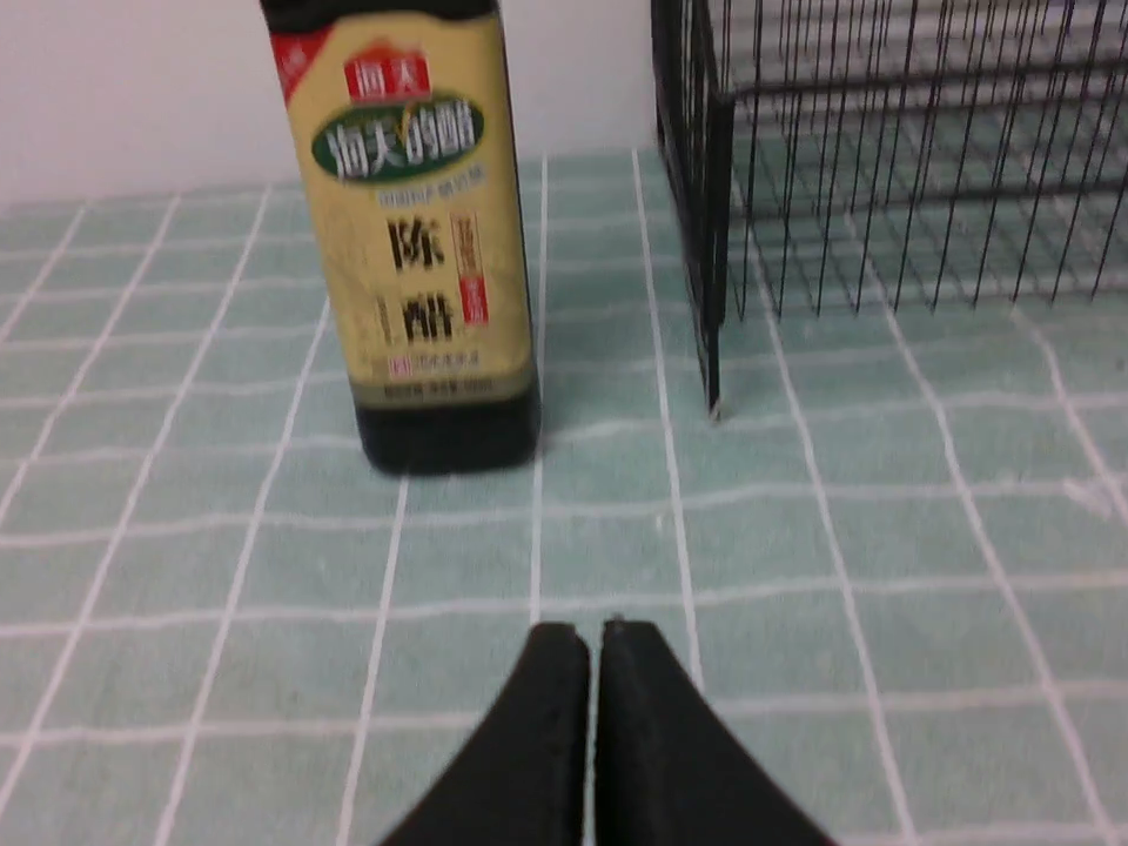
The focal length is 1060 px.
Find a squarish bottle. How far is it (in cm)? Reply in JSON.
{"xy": [390, 62], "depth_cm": 28.5}
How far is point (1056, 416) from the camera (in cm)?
39.2
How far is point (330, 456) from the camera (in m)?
0.390
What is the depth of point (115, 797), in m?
0.282
